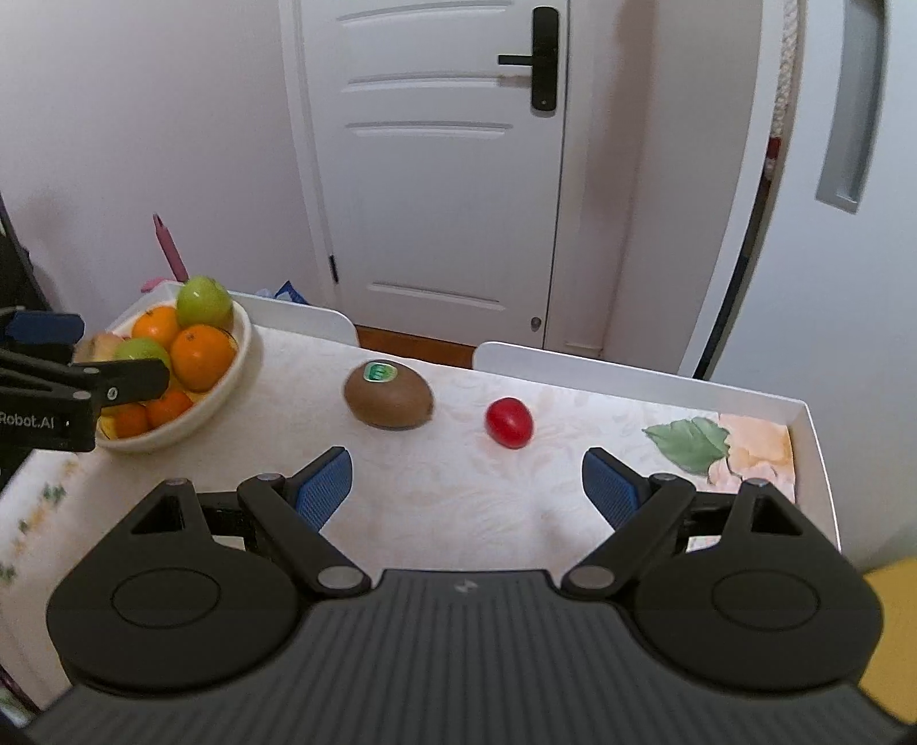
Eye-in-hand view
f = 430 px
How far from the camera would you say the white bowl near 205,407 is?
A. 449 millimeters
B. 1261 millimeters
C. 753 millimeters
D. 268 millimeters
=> D
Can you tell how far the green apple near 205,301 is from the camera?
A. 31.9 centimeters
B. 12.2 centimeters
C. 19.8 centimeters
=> A
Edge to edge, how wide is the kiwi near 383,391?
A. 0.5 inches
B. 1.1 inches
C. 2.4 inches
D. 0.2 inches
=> C
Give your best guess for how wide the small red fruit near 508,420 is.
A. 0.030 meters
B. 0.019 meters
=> A
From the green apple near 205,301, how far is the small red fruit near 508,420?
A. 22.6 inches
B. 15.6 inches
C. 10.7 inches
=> C
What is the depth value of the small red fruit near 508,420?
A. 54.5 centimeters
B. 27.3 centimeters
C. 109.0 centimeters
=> B
